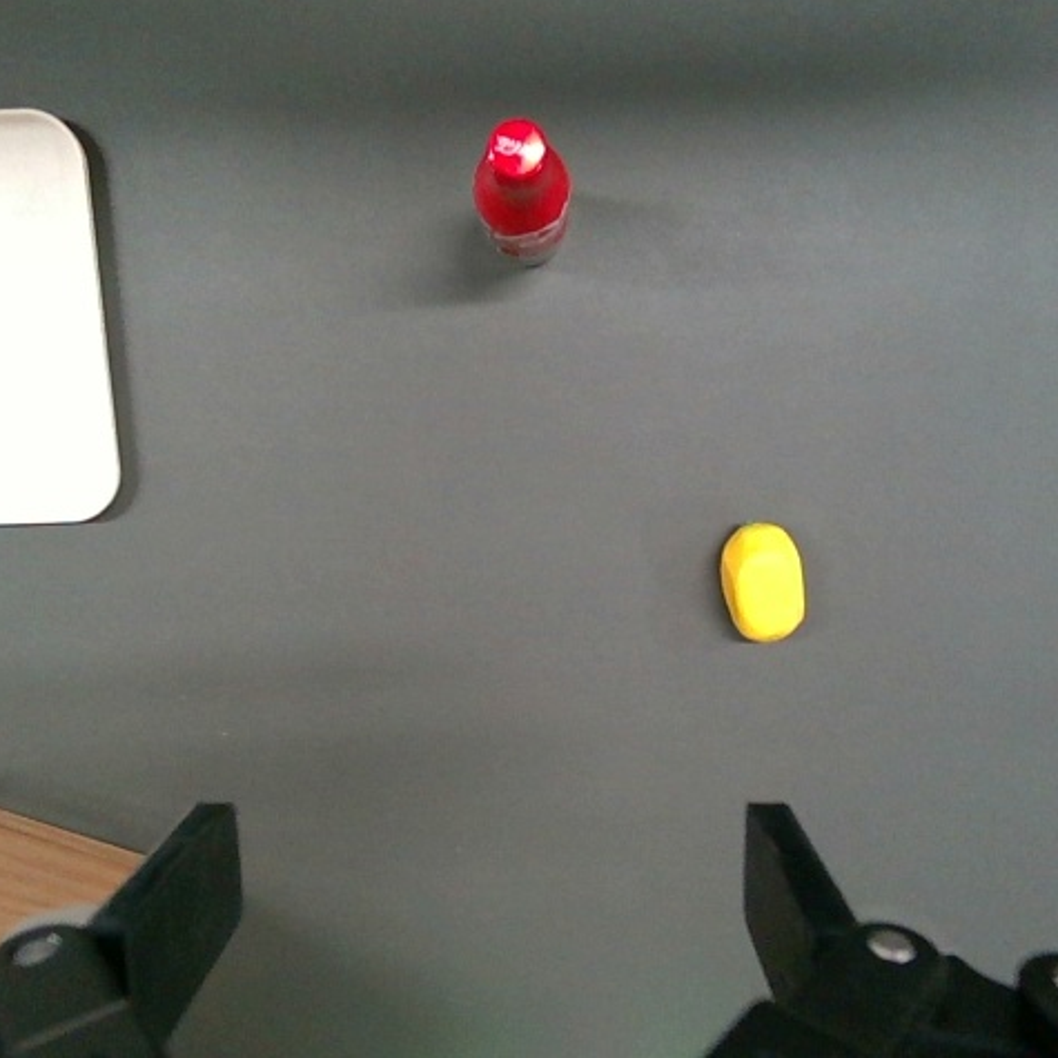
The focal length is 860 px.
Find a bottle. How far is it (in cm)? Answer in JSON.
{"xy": [522, 179], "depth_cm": 40.1}
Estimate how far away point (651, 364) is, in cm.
57.5
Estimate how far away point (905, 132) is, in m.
0.552
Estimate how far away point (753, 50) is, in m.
0.545
